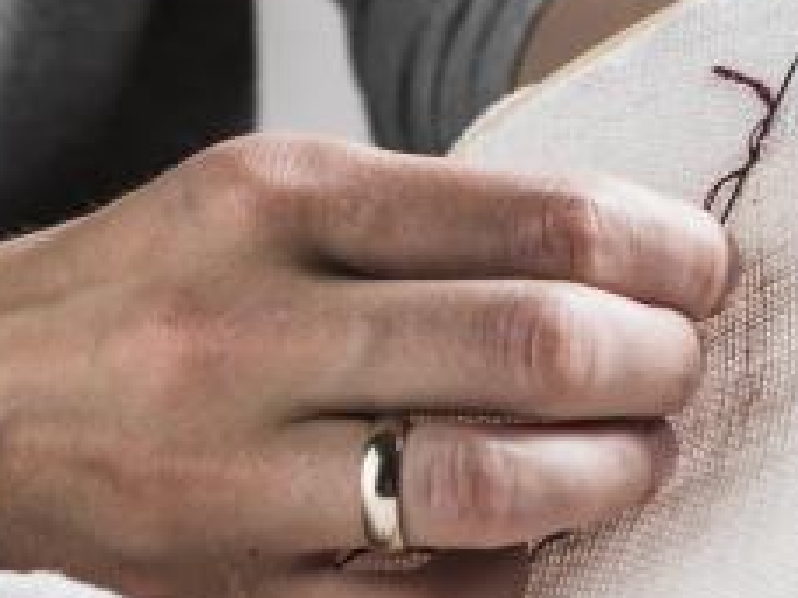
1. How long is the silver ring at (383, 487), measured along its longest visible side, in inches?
Roughly 0.8 inches
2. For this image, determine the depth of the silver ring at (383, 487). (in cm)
Roughly 69.6 centimetres
